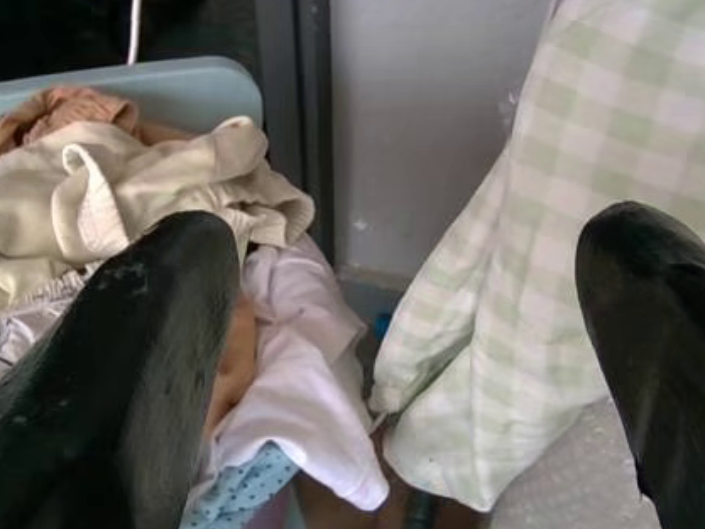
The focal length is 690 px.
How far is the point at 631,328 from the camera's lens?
0.276 feet

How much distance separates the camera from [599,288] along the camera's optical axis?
0.10m

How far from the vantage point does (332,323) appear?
37.3 cm

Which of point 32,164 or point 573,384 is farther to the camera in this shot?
point 32,164

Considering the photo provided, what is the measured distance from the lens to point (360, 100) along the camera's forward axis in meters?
0.85

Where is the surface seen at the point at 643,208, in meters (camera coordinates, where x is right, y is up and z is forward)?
(0.043, 0.008, 0.098)

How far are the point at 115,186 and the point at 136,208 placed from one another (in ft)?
0.05

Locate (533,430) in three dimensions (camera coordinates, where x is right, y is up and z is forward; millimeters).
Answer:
(77, -70, 291)

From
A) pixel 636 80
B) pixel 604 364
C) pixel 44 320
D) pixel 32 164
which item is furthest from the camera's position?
pixel 32 164

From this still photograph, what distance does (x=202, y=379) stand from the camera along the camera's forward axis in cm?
8.9

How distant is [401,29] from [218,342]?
745 mm

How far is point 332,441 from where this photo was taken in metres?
0.32

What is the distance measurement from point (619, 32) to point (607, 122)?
31 mm

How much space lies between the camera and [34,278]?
322mm

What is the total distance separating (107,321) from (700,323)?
6.0cm

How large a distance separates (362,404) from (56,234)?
0.18m

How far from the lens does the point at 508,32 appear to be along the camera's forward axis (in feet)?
2.44

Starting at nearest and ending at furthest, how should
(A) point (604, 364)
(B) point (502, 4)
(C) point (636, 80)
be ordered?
1. (A) point (604, 364)
2. (C) point (636, 80)
3. (B) point (502, 4)

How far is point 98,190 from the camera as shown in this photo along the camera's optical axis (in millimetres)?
342

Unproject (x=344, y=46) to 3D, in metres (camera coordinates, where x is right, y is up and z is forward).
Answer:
(-0.010, 0.270, 0.812)

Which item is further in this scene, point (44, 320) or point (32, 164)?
point (32, 164)

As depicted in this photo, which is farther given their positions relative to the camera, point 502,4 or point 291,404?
point 502,4

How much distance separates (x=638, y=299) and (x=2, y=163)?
376 millimetres
